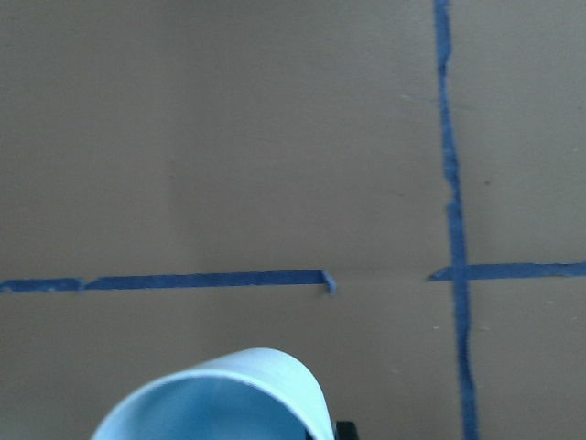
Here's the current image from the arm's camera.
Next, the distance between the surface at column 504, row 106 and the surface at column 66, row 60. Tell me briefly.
~30.8 cm
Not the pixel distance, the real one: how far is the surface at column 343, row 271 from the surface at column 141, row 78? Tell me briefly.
Just about 19.8 cm.
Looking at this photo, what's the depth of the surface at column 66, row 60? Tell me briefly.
I'd estimate 31.3 cm.
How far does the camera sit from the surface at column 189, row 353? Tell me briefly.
Estimated at 29.7 cm.
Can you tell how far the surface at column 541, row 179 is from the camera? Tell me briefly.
Somewhere near 26.4 cm.
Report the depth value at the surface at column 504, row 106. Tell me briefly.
The camera is 26.7 cm from the surface at column 504, row 106.
